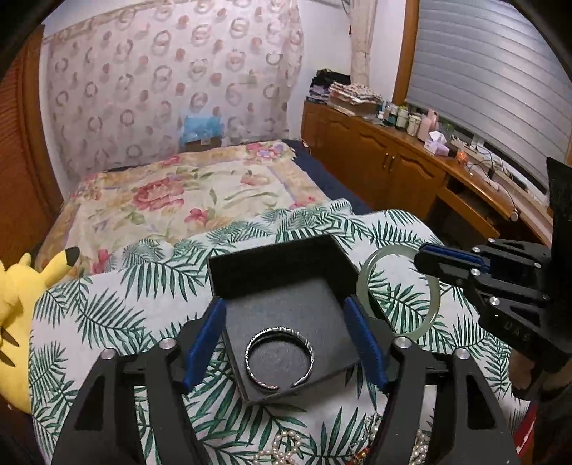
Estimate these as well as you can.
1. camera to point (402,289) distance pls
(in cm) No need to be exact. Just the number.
26
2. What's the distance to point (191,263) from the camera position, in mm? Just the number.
252
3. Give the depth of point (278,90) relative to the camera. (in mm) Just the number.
1634
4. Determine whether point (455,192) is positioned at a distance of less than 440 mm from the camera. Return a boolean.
false
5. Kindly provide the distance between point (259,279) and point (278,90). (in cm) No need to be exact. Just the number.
200
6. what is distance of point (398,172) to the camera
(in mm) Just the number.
1192
